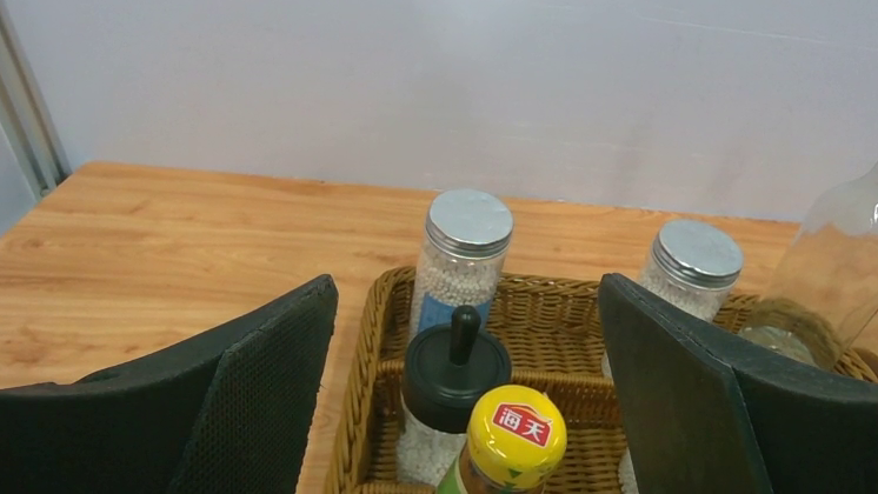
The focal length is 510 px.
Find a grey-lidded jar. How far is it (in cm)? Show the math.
Position in the image: (470, 220)
Opposite edges: (419, 259), (499, 274)
Apparent size = sqrt((499 - 419)**2 + (274 - 259)**2) = 81 px
Physical size ~ 5.4 cm
Distance = focal length * physical size / apparent size = 510 * 5.4 / 81 = 34.0 cm
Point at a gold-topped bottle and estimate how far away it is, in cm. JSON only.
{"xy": [862, 240], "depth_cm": 31.9}
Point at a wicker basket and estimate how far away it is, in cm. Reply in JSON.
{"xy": [546, 316], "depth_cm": 45.1}
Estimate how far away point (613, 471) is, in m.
0.363
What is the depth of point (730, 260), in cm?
33.4
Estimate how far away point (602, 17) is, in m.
0.524
